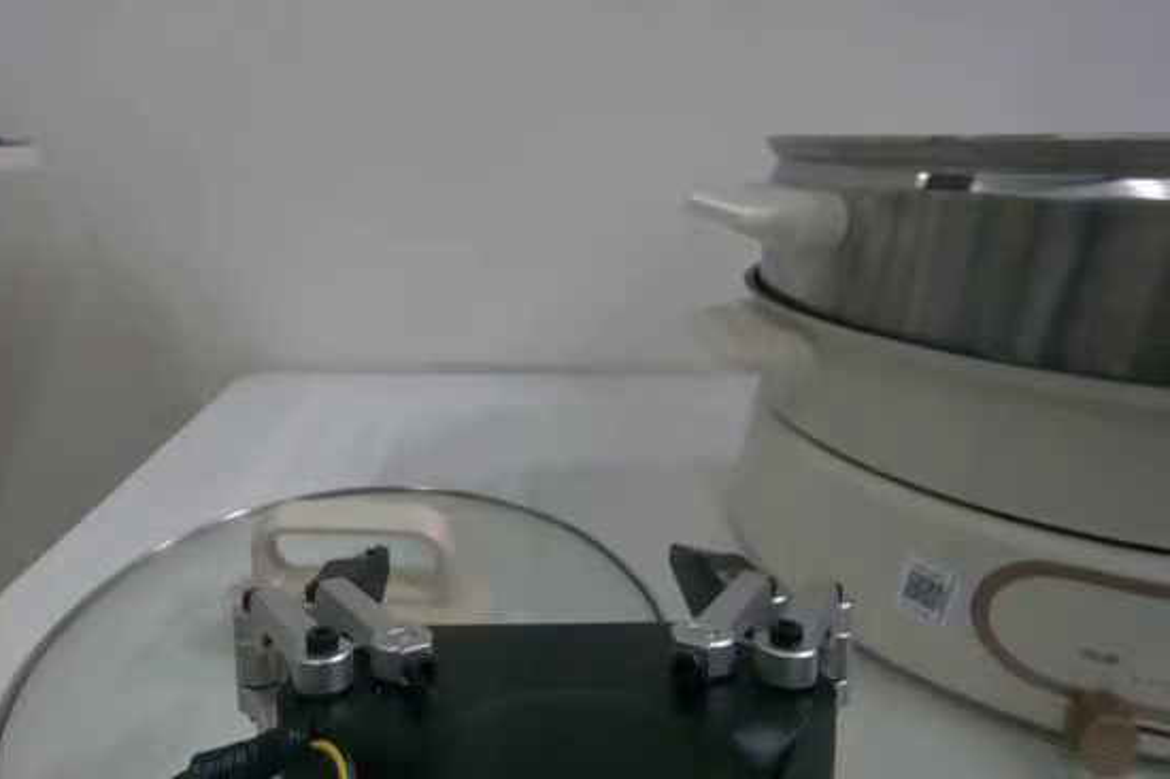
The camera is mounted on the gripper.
Input: What length does the handle at (794, 220) have?
a) 4 centimeters b) 3 centimeters c) 7 centimeters d) 2 centimeters
Output: c)
Input: Distance of the handle at (794, 220) from the lens?
a) 28 centimeters b) 17 centimeters
Output: a)
